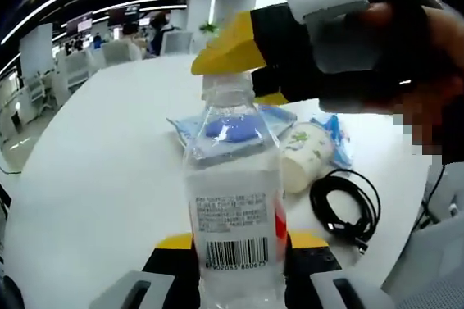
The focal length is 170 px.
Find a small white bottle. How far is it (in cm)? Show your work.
Pixel: (232, 162)
Endpoints: (188, 207), (281, 198)
Size in the image = √((281 - 188)² + (207 - 198)²) = 93 px
True size ≈ 4.7 cm
Distance = focal length · true size / size in the image = 170 · 4.7 / 93 = 8.6 cm
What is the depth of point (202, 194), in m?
0.081
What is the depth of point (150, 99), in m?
0.369
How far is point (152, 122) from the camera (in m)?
0.296
